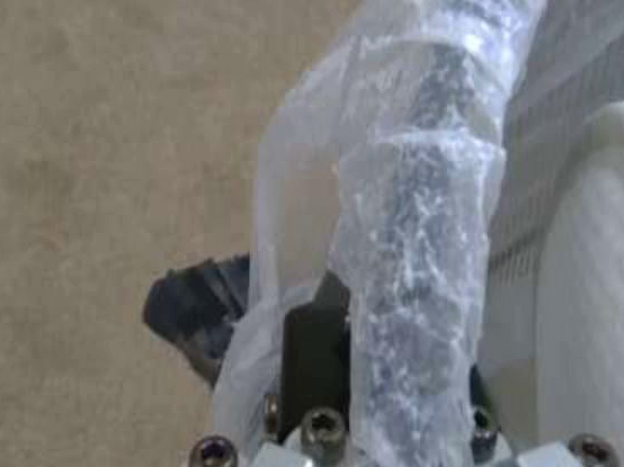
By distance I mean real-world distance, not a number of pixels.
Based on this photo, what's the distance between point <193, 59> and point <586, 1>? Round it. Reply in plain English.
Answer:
I'd say 54 cm.
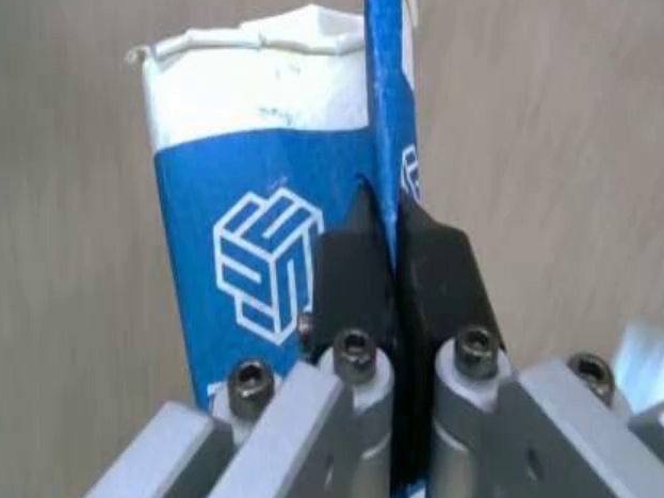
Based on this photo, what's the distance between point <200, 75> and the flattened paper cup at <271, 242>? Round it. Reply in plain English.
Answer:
I'd say 5 cm.
